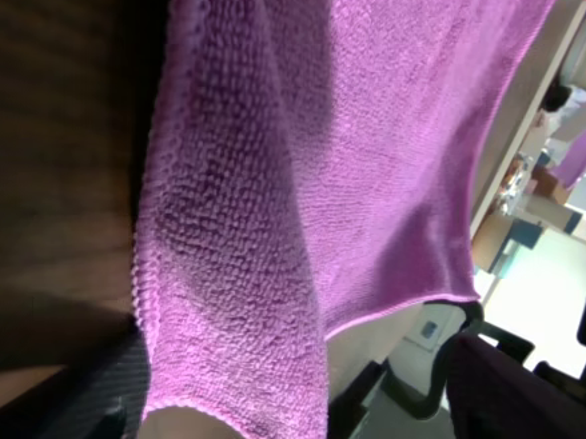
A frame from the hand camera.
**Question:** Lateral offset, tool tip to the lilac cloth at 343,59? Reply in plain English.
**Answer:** With respect to the gripper tips, the lateral displacement of the lilac cloth at 343,59 is 1.5 cm to the right.

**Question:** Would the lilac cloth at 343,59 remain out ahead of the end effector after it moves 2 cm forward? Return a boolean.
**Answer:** true

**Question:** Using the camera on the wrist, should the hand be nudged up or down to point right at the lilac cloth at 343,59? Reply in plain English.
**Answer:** To point straight at the lilac cloth at 343,59, the robot's hand shifts in its camera picture up.

